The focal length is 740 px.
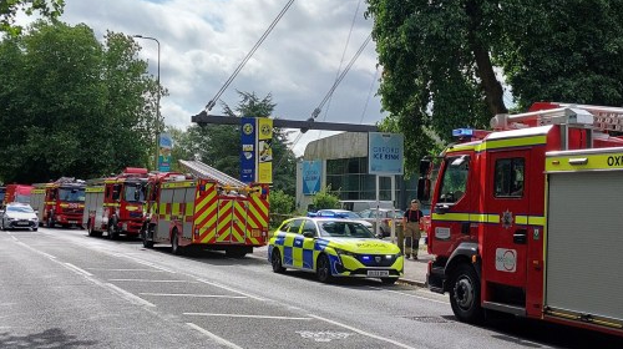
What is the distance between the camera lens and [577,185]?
30.5 feet

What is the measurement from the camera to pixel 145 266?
65.8 ft

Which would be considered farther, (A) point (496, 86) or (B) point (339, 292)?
(A) point (496, 86)

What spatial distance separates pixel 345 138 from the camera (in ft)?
188

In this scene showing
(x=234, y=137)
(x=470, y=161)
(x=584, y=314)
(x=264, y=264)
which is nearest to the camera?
(x=584, y=314)

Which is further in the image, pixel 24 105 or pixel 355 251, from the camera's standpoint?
pixel 24 105

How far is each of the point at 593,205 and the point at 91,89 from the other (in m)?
53.7

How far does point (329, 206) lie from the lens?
3500 centimetres

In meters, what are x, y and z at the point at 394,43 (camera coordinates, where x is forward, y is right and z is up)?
(21.43, 2.40, 3.80)

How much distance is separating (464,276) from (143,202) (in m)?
22.9

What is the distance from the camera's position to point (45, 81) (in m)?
57.8

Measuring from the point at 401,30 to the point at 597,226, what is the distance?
1284 centimetres

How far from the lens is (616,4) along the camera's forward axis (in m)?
20.2

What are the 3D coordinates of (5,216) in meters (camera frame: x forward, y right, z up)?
(40.95, -16.92, -2.31)

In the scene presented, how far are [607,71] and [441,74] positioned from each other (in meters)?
4.58

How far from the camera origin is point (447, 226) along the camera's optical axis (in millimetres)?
12042

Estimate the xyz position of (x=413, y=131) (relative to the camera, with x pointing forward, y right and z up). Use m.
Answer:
(24.74, 3.40, 1.44)

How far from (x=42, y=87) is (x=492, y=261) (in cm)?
5304

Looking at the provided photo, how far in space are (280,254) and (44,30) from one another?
4652 cm

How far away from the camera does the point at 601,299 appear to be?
8740 millimetres

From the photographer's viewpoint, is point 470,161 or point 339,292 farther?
point 339,292

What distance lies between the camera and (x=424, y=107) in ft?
77.9

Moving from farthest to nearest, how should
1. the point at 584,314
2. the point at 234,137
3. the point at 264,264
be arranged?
the point at 234,137 → the point at 264,264 → the point at 584,314
